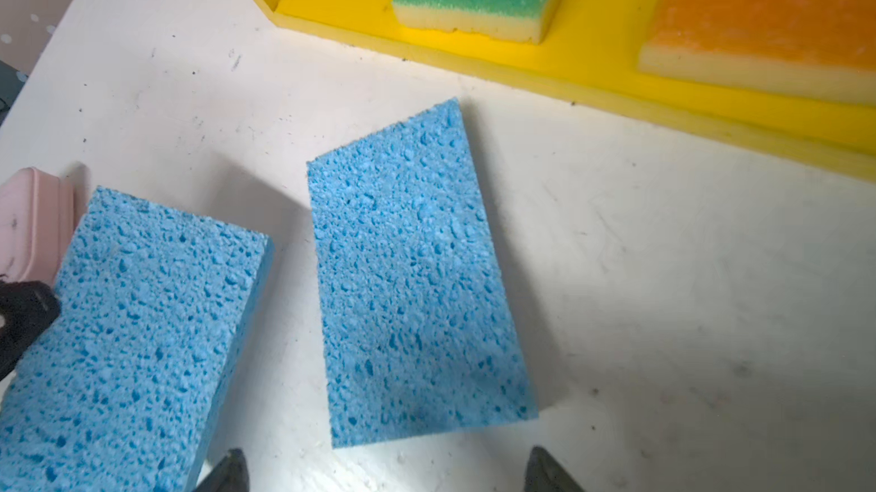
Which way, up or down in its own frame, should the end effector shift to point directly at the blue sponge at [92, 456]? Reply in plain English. In the gripper's frame, pointing straight at the blue sponge at [92, 456] requires the gripper to move down.
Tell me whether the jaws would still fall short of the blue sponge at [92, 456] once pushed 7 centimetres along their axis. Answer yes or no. no
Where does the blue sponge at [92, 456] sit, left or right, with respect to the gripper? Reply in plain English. Relative to the end effector, the blue sponge at [92, 456] falls on the left.
